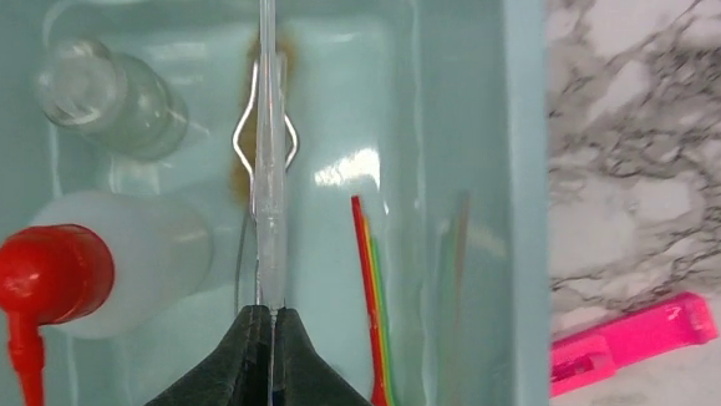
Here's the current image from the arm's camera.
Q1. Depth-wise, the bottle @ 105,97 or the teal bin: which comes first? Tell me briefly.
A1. It's the bottle.

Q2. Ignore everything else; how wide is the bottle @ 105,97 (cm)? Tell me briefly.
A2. That'd be about 4.0 cm.

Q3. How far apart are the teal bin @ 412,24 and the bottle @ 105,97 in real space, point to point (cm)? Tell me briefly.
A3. They're about 14.5 cm apart.

